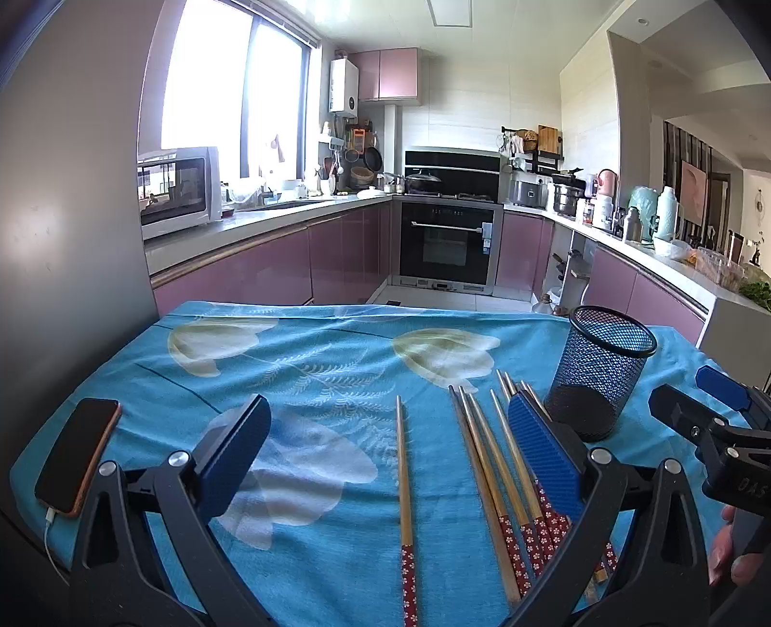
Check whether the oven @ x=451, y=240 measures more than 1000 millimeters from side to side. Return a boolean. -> False
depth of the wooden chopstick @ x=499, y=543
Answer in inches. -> 4.9 inches
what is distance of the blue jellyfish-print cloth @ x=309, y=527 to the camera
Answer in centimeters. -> 13.7 centimeters
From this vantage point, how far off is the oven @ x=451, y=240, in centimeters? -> 220.5 centimeters
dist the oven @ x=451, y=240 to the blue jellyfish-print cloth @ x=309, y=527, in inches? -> 88.1 inches
